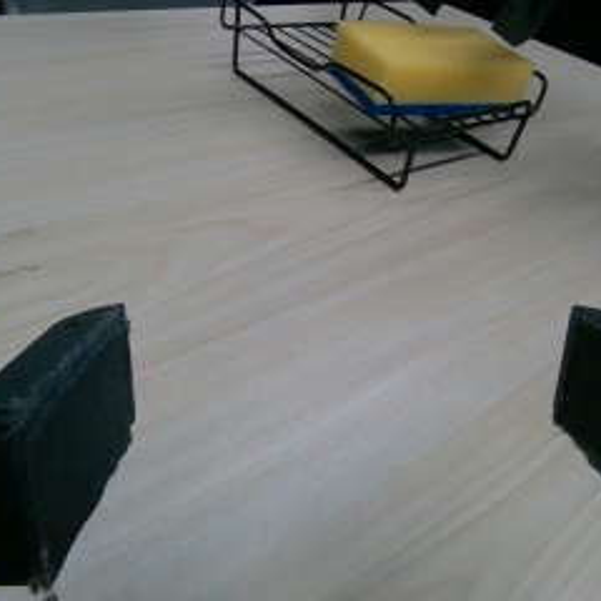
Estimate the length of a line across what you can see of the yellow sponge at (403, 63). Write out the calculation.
Actual span ~ 12.7 cm
Opposite edges: (333, 59), (533, 71)
Span in pixels = sqrt((533 - 333)**2 + (71 - 59)**2) = 200 px
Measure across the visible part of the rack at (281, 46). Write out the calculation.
Actual span ~ 25.5 cm
Opposite edges: (234, 45), (514, 148)
Span in pixels = sqrt((514 - 234)**2 + (148 - 45)**2) = 298 px
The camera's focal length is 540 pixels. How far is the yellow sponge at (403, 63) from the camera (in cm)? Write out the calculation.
Depth = focal length * actual span / span in pixels = 540 * 12.7 / 200 = 34.3 cm
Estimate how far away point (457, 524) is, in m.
0.177
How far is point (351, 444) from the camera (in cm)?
19.4
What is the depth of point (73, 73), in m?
0.388
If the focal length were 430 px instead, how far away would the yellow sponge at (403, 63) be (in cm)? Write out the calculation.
Depth = focal length * actual span / span in pixels = 430 * 12.7 / 200 = 27.3 cm
